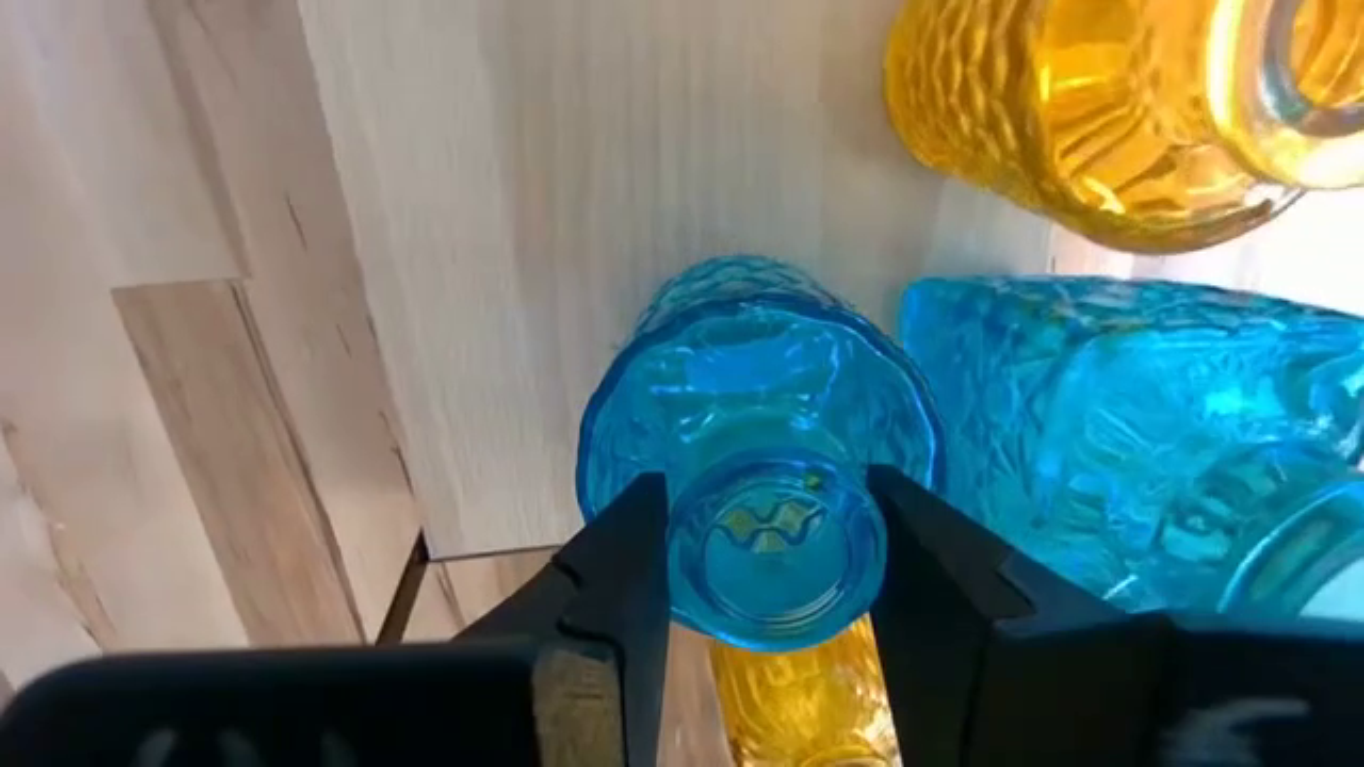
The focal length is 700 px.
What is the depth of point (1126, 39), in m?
0.10
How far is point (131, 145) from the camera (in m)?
0.20
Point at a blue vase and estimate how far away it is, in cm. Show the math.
Position in the image: (759, 395)
Edges: (672, 595), (849, 309)
Size in pixels = √((849 - 672)² + (595 - 309)²) = 336 px
Actual size ≈ 5.2 cm
Depth = focal length × actual size / size in pixels = 700 × 5.2 / 336 = 10.8 cm
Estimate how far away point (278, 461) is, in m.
0.25
